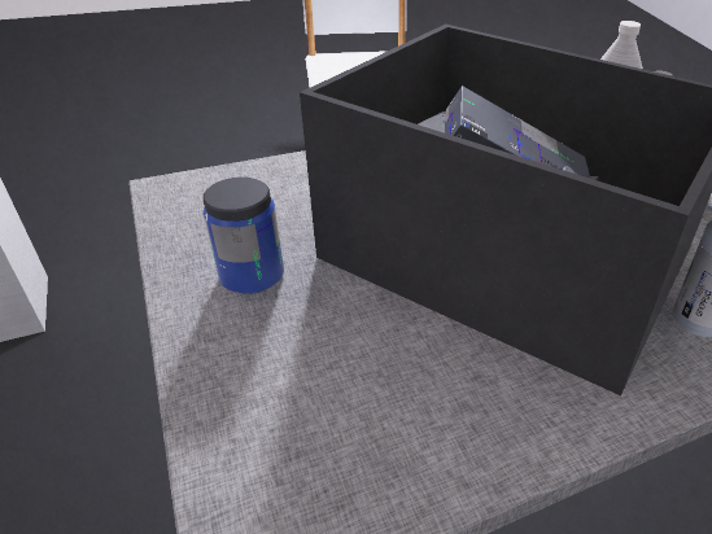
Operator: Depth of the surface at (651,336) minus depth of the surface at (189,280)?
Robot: -11.1 centimeters
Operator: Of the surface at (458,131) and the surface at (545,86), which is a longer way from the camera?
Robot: the surface at (545,86)
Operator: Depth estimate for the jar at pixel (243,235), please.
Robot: 66.0 centimeters
